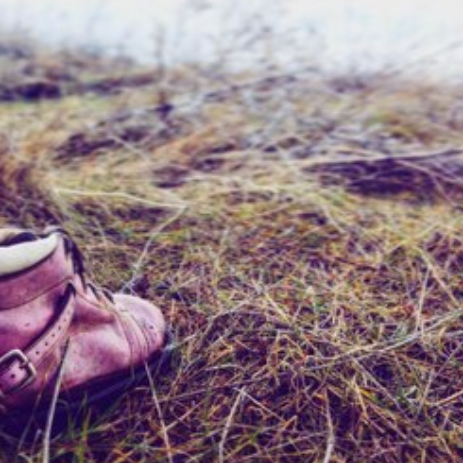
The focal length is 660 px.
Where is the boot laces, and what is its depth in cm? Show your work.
Location: (80, 265)
Edge pixels: (53, 225), (110, 303)
Apparent size = √((110 - 53)² + (303 - 225)²) = 97 px
Actual size ≈ 6.5 cm
Depth = focal length × actual size / apparent size = 660 × 6.5 / 97 = 44.2 cm
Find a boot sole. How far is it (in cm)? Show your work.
Location: (89, 395)
Edge pixels: (4, 431), (176, 354)
Apparent size = √((176 - 4)² + (431 - 354)²) = 188 px
Actual size ≈ 12.4 cm
Depth = focal length × actual size / apparent size = 660 × 12.4 / 188 = 43.5 cm
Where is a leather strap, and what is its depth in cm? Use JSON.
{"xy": [8, 377], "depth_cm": 39.5}
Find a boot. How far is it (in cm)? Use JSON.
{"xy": [34, 329], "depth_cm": 41.1}
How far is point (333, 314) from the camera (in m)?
0.53
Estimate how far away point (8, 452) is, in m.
0.40
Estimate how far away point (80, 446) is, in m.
0.40
